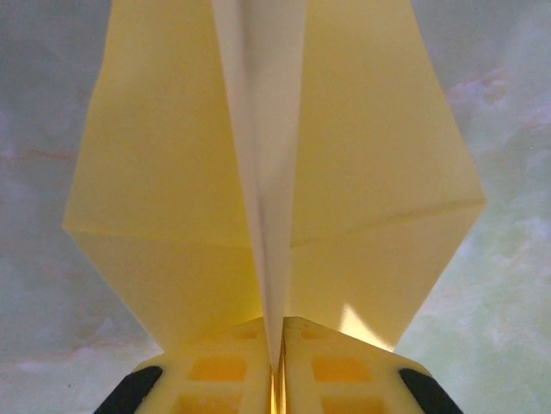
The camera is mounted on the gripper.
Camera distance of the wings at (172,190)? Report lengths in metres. 0.094 meters
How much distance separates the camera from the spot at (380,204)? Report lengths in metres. 0.103 meters
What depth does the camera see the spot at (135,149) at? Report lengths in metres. 0.091 meters
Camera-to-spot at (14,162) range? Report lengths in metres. 0.087 meters
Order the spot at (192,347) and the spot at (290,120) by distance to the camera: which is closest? the spot at (192,347)
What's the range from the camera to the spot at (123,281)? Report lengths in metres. 0.098 meters
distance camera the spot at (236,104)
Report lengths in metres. 0.092 meters
